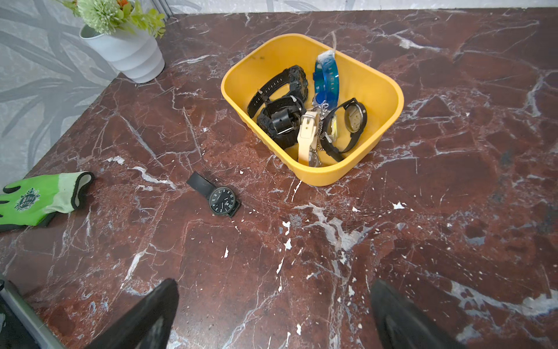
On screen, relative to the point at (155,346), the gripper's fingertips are higher.
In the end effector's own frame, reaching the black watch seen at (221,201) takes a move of 8 cm to the left, 7 cm down and 18 cm forward.
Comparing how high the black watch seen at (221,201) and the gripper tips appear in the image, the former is higher.
